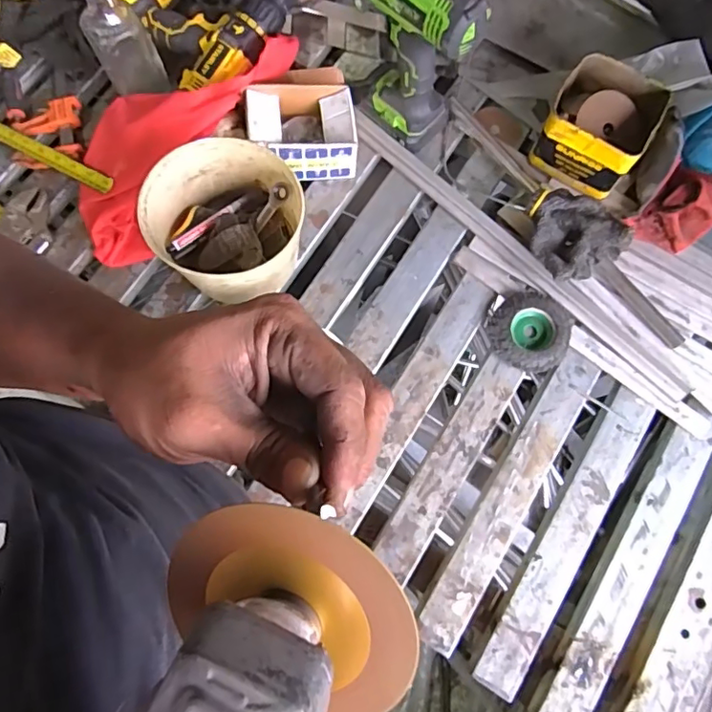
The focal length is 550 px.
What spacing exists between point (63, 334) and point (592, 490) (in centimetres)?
56.7

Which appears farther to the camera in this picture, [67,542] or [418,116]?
[418,116]

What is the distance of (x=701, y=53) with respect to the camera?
2.173 ft

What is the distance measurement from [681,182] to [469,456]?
1.356ft

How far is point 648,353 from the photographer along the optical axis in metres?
0.657

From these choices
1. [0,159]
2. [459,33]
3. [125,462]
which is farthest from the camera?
[0,159]

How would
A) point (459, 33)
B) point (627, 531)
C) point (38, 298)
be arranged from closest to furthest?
point (38, 298) < point (459, 33) < point (627, 531)

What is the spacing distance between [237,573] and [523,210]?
1.898 feet

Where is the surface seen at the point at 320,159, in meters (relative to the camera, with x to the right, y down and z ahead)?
(-0.042, -0.237, 0.656)

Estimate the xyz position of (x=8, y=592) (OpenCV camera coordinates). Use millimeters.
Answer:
(-150, 101, 244)

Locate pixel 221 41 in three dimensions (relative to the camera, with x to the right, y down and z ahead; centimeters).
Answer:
(-16.4, -38.5, 66.8)

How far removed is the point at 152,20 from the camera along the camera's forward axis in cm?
68.7

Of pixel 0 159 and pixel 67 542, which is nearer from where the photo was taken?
pixel 67 542

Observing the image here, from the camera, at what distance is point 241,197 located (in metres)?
0.659

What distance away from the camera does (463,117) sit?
0.716m

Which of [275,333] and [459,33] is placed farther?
[459,33]

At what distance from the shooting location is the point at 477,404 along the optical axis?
65.2 centimetres

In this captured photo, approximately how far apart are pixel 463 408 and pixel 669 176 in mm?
369

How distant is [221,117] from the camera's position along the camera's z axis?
2.087 ft

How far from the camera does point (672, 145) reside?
62.7 centimetres

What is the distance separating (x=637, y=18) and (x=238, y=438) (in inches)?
33.02

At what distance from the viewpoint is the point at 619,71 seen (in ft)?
2.129

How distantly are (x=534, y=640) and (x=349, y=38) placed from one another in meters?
0.779
